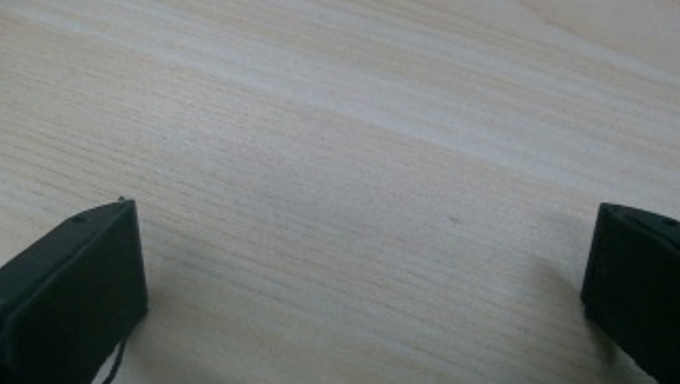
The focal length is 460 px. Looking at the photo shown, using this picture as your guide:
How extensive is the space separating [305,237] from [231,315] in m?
0.02

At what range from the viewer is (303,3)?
13.8 cm

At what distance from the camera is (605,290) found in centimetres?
8.2

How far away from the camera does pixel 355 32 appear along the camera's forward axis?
13.3 centimetres

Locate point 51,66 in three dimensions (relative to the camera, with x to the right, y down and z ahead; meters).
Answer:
(-0.081, -0.035, 0.124)

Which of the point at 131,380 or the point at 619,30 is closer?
the point at 131,380

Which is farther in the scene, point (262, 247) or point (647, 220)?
point (262, 247)

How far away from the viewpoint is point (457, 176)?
11.3 centimetres

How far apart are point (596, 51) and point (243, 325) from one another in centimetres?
12.1

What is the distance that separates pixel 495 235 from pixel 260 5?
9.4 cm

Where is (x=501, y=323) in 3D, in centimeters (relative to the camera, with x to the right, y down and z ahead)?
(3.4, 2.8, 9.8)

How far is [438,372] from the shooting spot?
93mm

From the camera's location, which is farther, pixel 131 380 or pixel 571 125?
pixel 571 125

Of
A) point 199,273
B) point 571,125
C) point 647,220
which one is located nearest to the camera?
point 647,220

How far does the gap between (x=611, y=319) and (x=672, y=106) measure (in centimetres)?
7.3

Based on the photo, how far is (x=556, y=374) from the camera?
0.307 ft

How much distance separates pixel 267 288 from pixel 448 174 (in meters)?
0.05

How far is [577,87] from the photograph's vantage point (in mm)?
127

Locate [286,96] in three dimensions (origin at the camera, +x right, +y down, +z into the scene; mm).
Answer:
(-15, -26, 122)

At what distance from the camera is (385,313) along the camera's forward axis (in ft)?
0.32

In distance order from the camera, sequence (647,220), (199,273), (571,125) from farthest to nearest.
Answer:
(571,125) > (199,273) > (647,220)

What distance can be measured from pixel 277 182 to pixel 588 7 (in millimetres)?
109

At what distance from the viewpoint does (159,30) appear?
13.1 cm
